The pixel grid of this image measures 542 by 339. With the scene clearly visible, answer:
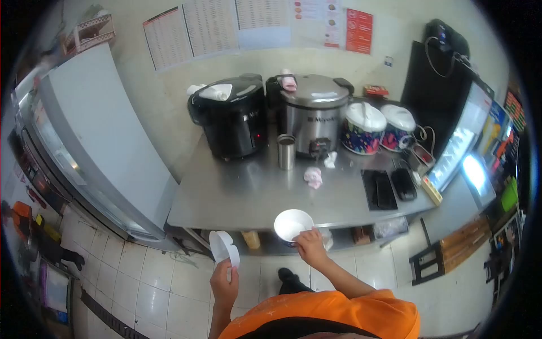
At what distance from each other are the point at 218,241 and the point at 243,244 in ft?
2.960

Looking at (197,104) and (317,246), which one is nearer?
(317,246)

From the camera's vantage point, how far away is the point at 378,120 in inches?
29.29

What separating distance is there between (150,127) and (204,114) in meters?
0.742

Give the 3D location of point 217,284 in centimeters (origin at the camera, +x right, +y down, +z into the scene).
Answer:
(-11.1, 27.0, 33.9)

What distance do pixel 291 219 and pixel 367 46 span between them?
1111mm

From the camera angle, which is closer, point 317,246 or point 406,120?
point 317,246

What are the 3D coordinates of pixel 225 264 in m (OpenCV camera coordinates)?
(-0.094, 0.228, 0.373)

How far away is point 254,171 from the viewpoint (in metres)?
1.070

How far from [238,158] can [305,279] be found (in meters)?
1.026

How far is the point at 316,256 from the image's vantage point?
0.419 meters

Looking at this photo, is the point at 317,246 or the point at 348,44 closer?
the point at 317,246

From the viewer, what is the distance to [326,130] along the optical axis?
809mm

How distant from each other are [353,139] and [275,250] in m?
0.948

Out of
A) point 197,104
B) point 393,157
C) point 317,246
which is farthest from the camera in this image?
point 393,157

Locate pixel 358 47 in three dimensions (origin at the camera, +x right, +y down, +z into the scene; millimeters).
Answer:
(577, -757, 752)

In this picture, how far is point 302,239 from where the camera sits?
1.548 feet

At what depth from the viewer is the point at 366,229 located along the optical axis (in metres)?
0.981

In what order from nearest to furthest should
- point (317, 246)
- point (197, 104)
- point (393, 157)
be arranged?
point (317, 246) → point (197, 104) → point (393, 157)

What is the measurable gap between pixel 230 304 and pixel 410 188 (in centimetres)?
93.9

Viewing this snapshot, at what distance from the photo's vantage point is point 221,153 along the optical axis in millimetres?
988

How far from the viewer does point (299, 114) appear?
792 millimetres

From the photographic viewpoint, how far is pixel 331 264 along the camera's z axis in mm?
391
